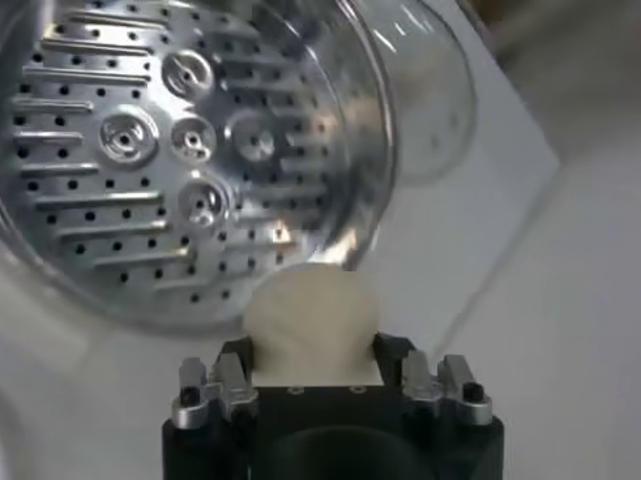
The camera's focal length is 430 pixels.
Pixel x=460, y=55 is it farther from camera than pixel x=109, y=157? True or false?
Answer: True.
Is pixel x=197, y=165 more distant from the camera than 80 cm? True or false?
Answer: False.
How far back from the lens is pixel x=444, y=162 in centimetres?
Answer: ~64.8 cm.
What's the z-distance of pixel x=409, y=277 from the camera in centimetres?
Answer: ~60.1 cm.
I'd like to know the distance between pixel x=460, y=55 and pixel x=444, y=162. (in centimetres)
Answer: ~18.4 cm.
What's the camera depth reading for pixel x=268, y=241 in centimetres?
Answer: ~35.4 cm.
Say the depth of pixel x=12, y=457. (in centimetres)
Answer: ~37.6 cm.
